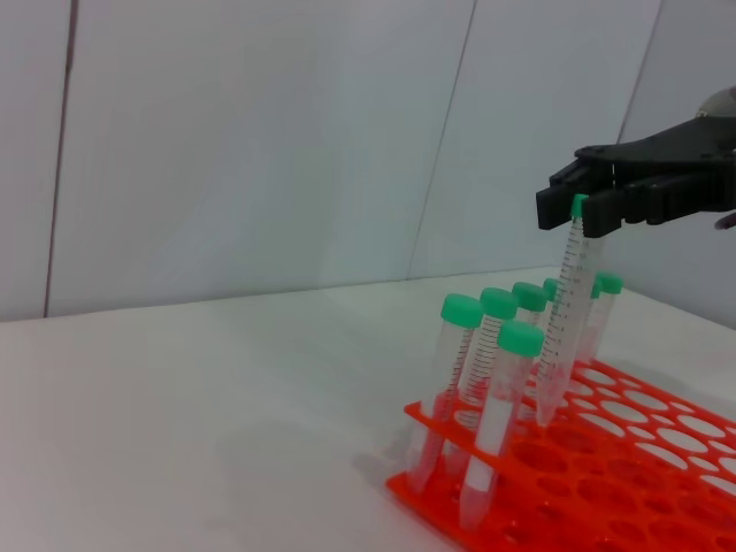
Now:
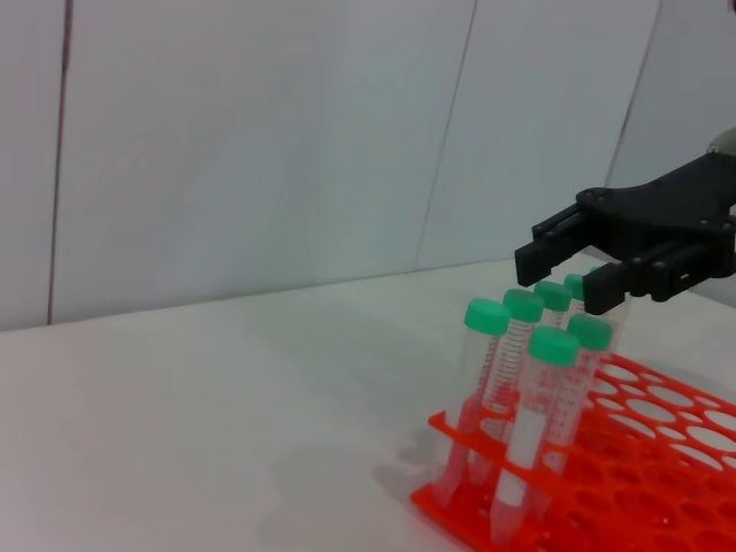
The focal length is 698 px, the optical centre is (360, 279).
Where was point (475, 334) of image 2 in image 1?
[449, 326]
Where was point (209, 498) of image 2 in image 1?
[191, 478]
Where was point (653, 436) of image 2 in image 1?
[623, 434]
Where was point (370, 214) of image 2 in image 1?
[364, 221]
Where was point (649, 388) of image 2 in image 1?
[625, 391]
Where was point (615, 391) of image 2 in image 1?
[591, 393]
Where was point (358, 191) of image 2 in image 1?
[352, 198]
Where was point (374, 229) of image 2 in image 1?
[367, 236]
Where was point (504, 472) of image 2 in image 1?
[473, 458]
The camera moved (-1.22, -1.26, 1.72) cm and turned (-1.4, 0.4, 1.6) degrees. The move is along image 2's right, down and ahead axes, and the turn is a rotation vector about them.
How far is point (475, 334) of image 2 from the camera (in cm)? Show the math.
In image 1: (449, 326)
Lens distortion: small
Corrected for the turn = (449, 326) rotated by (1.4, -0.4, -1.6) degrees = (445, 306)
Parallax in x = 445 - 475 = -30 px
Pixels from centre = 445 - 360 = 85 px
Depth = (focal length × move right - pixels from centre × move ahead) / parallax = (698 × (-1.22) - 85 × 1.72) / (-30) = (-851.56 - 146.2) / (-30) = -997.76 / (-30) = 33.3 cm
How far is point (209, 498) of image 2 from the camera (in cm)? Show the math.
In image 1: (191, 478)
Lens distortion: small
Corrected for the turn = (191, 478) rotated by (1.4, -0.4, -1.6) degrees = (192, 465)
Parallax in y = 465 - 498 = -33 px
Pixels from centre = 465 - 279 = 186 px
Depth = (focal length × move down - pixels from centre × move ahead) / parallax = (698 × (-1.26) - 186 × 1.72) / (-33) = (-879.48 - 319.92) / (-33) = -1199.4 / (-33) = 36.3 cm
